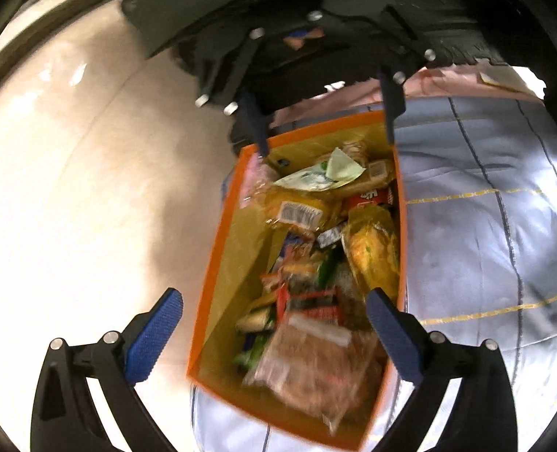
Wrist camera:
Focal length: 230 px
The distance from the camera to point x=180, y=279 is 33.7 centimetres.
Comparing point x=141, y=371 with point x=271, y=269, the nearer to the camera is point x=141, y=371.
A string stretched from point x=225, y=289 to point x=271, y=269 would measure 8.3 centimetres.
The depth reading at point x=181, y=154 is 35.7 centimetres.
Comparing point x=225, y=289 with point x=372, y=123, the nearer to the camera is point x=372, y=123.
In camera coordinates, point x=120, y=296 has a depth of 24.8 centimetres.
